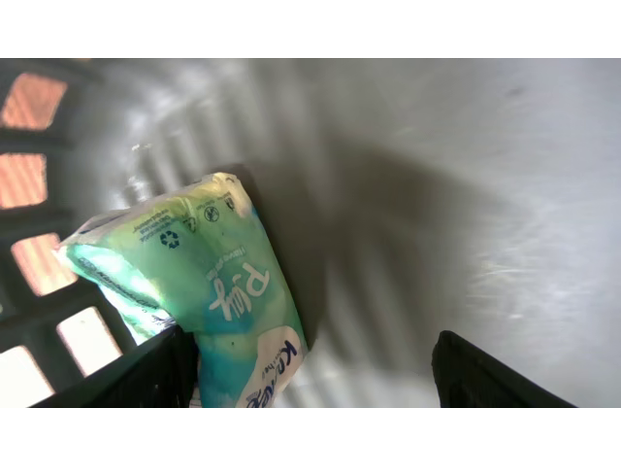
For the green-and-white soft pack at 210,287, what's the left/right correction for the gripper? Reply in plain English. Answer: Taken left-right from the claw, the green-and-white soft pack at 210,287 is located 0.027 meters to the left.
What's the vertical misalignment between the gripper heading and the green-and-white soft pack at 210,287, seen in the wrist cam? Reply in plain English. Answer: The gripper's vertical error to the green-and-white soft pack at 210,287, expressed in its own frame, is 0.022 meters up.
